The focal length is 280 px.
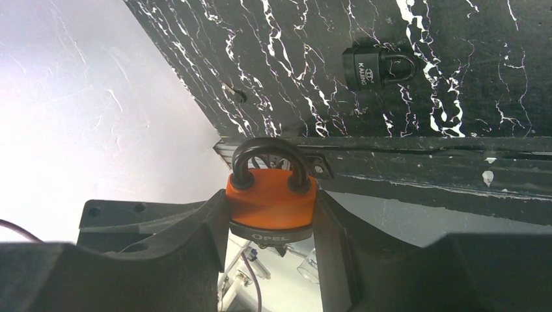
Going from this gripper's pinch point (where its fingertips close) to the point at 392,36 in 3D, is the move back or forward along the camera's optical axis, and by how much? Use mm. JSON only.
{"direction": "forward", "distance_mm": 185}

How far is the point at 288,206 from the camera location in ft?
0.412

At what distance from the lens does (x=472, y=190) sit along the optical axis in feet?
1.371

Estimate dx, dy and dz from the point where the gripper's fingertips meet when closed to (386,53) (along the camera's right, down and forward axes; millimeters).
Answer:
(145, -148, 199)

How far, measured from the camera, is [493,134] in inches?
13.53

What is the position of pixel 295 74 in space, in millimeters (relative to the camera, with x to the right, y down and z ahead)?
(32, -141, 472)

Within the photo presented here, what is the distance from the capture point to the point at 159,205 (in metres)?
0.202

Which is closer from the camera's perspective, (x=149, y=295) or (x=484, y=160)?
(x=149, y=295)

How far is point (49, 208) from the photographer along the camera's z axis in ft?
2.012

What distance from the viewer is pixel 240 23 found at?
1.530ft

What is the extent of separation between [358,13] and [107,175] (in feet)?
2.154

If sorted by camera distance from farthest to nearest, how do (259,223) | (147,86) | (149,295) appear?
(147,86) > (259,223) > (149,295)

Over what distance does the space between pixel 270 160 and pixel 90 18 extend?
0.528 metres

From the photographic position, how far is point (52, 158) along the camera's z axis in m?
0.611

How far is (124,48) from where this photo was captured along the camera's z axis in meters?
0.691

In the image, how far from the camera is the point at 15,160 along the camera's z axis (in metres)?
0.572

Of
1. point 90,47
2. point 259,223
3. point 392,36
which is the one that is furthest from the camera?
point 90,47

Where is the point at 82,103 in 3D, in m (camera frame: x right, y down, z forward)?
(-0.445, -0.127, 0.642)

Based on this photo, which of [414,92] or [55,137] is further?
[55,137]

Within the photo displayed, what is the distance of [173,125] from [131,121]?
0.363 feet

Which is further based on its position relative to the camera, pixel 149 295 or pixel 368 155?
pixel 368 155

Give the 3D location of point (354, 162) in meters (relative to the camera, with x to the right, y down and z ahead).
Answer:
(0.150, 0.008, 0.542)

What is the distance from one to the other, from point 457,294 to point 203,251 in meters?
0.071

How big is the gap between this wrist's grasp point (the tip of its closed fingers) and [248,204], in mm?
24

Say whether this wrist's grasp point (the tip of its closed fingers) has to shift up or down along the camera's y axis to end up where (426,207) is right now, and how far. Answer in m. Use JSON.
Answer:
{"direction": "down", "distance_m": 0.069}

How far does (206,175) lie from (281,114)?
40.0cm

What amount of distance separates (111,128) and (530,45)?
770 millimetres
